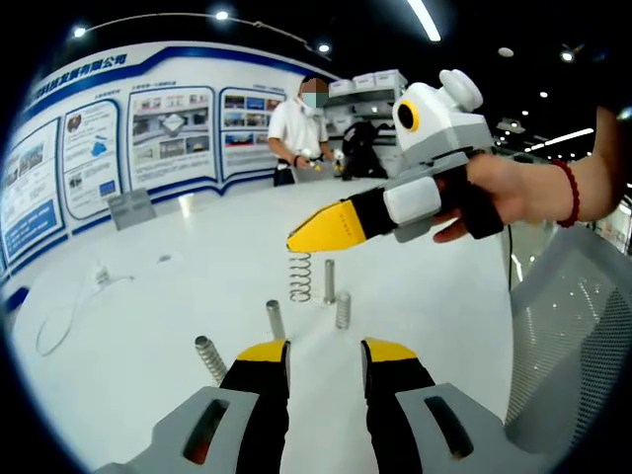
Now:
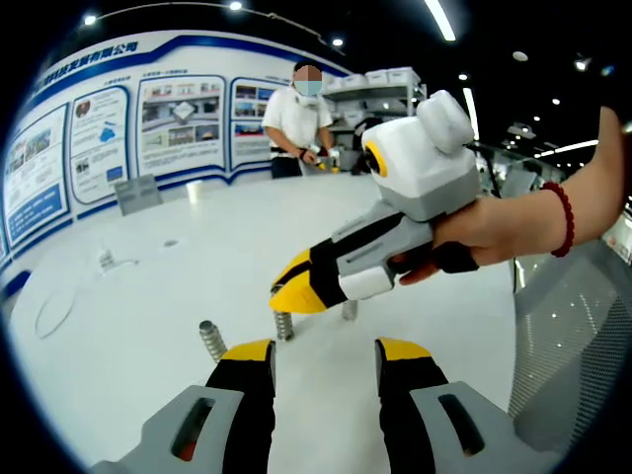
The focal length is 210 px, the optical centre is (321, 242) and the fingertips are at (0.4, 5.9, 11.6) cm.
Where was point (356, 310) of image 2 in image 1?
[349, 317]
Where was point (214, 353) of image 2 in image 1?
[211, 366]
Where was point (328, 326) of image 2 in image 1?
[322, 333]
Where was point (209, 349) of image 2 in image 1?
[206, 363]
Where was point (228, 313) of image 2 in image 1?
[223, 327]
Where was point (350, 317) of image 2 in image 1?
[343, 326]
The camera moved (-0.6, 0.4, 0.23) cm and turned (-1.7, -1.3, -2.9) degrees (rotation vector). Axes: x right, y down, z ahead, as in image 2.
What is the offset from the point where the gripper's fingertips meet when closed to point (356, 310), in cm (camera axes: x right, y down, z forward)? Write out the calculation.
In image 1: (349, 317)
Lens distortion: small
With the camera's turn undone = (349, 317) rotated by (1.7, 1.3, 2.9) degrees = (350, 312)
Shift in x = 350 - 356 = -6 px, too small to triangulate
Depth by eye ≈ 22.9 cm
Right of the camera ≈ 4.0 cm
Down from the camera ≈ 7.8 cm
From the fingertips = (right, down, depth) - fingertips = (4.0, 7.8, 22.9) - (0.4, 5.9, 11.6) = (3.6, 1.9, 11.3) cm
Between the fingers? no
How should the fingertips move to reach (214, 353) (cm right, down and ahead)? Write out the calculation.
In image 1: (211, 366)
Lens distortion: too large to triangulate
Depth by eye ≈ 13.3 cm
Right of the camera ≈ -8.4 cm
Down from the camera ≈ 8.7 cm
From the fingertips = (right, down, depth) - fingertips = (-8.4, 8.7, 13.3) - (0.4, 5.9, 11.6) = (-8.8, 2.8, 1.7) cm
Between the fingers? no
